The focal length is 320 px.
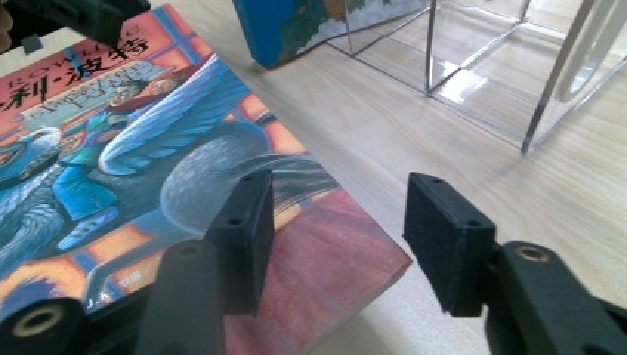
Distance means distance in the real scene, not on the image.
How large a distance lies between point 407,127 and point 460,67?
78 mm

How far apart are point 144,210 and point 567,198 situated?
0.209 metres

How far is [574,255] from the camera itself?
0.521 feet

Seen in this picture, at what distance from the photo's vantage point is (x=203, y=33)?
1.144 ft

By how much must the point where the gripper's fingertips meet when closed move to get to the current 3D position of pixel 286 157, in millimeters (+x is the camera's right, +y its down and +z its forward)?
(-19, -16, 9)

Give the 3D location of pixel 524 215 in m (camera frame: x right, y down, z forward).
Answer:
(0.116, 0.020, 0.174)

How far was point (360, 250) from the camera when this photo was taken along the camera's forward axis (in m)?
0.091

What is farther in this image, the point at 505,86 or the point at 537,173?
the point at 505,86

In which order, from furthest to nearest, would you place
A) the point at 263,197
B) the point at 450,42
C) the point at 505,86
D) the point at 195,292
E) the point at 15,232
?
the point at 450,42 > the point at 505,86 > the point at 15,232 > the point at 263,197 > the point at 195,292

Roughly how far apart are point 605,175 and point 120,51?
0.968 ft

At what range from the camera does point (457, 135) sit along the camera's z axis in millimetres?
214

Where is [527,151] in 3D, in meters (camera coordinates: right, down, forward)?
(0.118, -0.015, 0.175)

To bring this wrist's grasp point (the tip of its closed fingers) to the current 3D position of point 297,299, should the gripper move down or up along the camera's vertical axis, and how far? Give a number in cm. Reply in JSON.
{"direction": "down", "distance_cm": 2.4}

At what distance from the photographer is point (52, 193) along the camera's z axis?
124 millimetres

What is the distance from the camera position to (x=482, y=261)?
0.240 ft

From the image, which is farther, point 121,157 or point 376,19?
point 376,19

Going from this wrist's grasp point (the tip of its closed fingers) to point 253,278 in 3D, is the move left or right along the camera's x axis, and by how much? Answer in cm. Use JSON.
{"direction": "left", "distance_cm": 2.2}

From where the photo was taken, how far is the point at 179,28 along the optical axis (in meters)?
0.202

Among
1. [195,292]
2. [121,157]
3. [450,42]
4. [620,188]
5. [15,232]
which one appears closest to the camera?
[195,292]

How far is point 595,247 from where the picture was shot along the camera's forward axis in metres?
0.159

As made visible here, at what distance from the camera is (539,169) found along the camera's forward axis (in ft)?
0.621

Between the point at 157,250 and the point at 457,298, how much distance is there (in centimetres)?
8.4

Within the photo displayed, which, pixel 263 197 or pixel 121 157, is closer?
pixel 263 197

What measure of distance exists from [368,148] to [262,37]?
133mm

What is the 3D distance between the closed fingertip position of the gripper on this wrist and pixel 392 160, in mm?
108

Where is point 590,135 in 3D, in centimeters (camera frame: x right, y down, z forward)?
(17.3, -2.7, 19.8)
